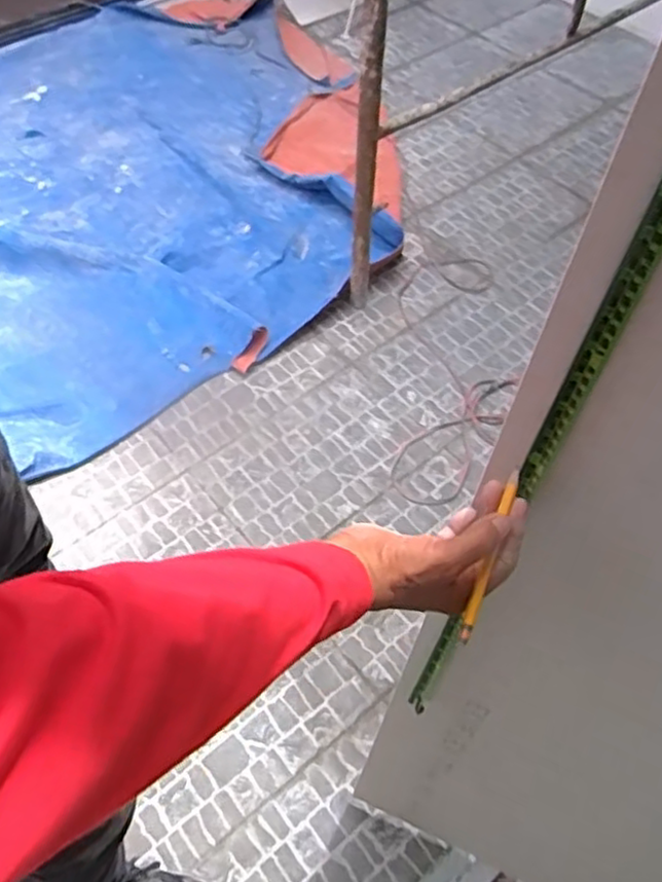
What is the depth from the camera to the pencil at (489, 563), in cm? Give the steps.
Edges: (516, 472), (461, 642)
Physical size parallel to the image plane ≈ 12.6 cm
Apparent size = √((516 − 461)² + (642 − 472)²) = 179 px
Focal length ≈ 700 px
Distance = focal length × physical size ÷ apparent size = 700 × 12.6 ÷ 179 = 49.3 cm
